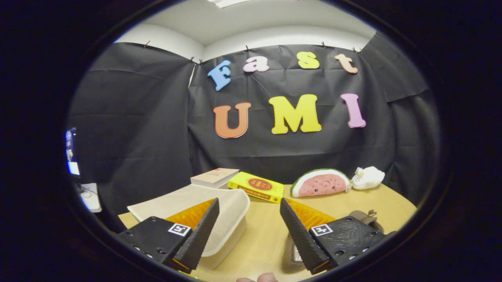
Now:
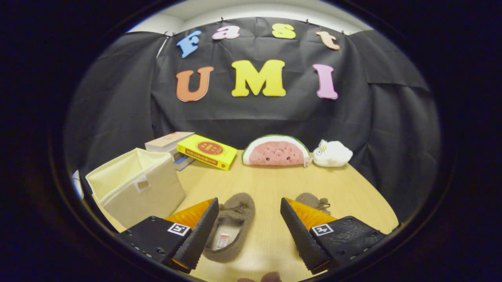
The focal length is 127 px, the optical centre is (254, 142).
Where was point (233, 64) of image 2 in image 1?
[270, 100]
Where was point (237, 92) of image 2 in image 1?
[277, 129]
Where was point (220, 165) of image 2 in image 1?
[273, 199]
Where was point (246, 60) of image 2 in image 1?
[282, 96]
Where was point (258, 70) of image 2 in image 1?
[294, 106]
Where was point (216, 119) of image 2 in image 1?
[259, 156]
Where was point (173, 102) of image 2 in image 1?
[212, 137]
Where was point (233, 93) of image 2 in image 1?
[273, 131]
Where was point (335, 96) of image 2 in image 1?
[363, 124]
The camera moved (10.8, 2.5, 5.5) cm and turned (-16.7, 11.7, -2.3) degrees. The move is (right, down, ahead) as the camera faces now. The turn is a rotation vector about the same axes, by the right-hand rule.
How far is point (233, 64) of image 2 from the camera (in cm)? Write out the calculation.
In image 1: (270, 100)
Lens distortion: too large to triangulate
Depth by eye ≈ 67.8 cm
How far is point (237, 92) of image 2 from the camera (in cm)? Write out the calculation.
In image 1: (277, 129)
Lens distortion: too large to triangulate
Depth by eye ≈ 73.8 cm
